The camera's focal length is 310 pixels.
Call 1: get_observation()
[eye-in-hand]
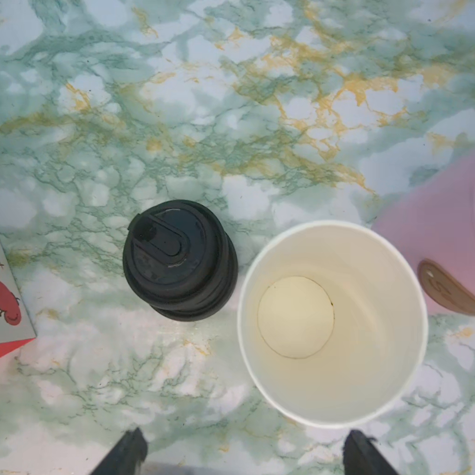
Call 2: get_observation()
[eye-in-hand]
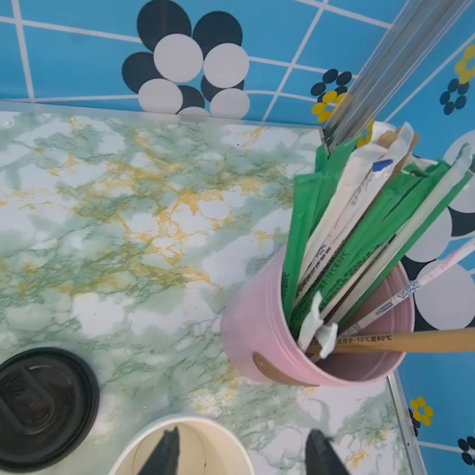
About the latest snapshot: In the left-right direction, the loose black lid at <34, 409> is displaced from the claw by 160 mm left.
